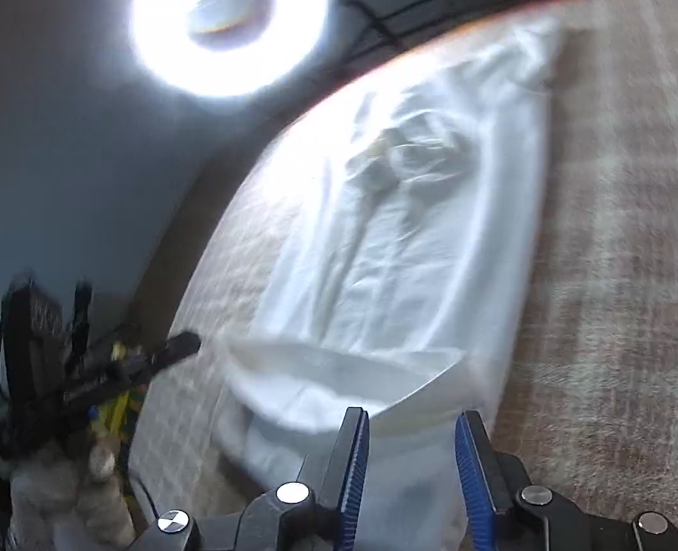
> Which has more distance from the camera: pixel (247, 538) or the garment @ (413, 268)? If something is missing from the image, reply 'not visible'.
the garment @ (413, 268)
